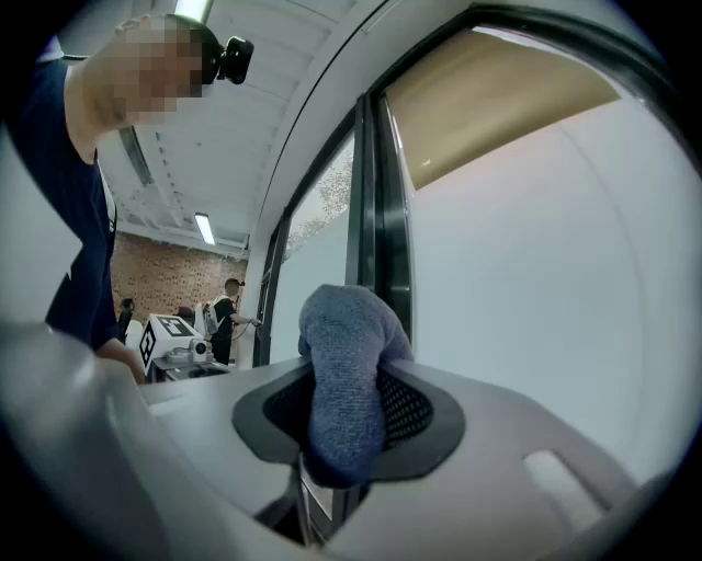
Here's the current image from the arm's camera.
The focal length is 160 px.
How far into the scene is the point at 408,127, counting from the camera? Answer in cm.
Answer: 38.8 cm
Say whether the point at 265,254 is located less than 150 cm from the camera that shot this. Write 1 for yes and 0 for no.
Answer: 0
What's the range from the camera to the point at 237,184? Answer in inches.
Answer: 66.4 in
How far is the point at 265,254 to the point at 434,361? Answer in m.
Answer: 2.977 m
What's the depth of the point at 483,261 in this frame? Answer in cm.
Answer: 23.6 cm
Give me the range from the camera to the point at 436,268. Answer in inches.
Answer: 12.2 in
